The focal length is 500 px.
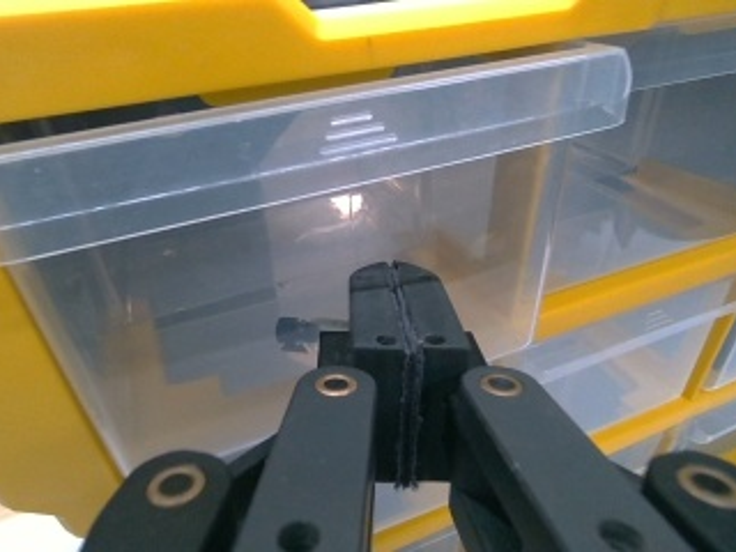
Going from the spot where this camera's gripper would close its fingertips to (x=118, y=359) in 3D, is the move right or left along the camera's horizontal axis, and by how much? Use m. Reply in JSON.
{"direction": "left", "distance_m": 0.050}

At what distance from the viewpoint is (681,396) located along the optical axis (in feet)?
0.84

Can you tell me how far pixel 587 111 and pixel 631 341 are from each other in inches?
4.26

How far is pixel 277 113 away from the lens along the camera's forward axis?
8.0cm

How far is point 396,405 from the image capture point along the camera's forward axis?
0.278 ft

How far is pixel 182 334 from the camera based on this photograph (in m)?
0.10

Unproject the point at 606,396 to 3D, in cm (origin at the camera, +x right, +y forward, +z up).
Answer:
(10.4, 22.5, -5.3)

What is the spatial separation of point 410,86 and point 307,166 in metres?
0.03

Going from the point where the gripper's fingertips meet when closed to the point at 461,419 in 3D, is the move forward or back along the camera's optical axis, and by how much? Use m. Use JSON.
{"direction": "back", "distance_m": 0.037}

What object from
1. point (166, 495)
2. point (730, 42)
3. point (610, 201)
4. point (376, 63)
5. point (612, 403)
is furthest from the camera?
point (612, 403)

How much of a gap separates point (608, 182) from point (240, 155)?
12.8 cm

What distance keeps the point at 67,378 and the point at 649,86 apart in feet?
0.48

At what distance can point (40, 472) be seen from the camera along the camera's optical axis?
4.13 inches

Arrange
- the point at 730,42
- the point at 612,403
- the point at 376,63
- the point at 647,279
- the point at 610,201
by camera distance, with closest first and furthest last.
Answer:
the point at 376,63, the point at 730,42, the point at 610,201, the point at 647,279, the point at 612,403

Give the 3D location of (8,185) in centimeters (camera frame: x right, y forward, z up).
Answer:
(-5.1, 6.7, 1.3)

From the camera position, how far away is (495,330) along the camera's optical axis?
0.517 ft

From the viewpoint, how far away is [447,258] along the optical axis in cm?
12.9

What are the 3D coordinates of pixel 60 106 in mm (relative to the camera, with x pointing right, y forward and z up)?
(-47, 73, 26)

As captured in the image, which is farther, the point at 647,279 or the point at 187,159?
the point at 647,279

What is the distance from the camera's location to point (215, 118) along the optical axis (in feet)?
0.26

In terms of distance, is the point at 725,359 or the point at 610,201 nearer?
the point at 610,201

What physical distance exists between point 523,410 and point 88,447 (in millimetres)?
94

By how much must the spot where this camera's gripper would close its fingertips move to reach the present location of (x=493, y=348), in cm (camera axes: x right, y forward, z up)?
(3.6, 4.9, -1.7)

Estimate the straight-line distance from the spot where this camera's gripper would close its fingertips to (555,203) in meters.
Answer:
0.06

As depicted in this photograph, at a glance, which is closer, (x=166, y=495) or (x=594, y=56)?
(x=166, y=495)

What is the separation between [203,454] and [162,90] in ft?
0.18

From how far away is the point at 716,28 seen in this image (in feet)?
0.41
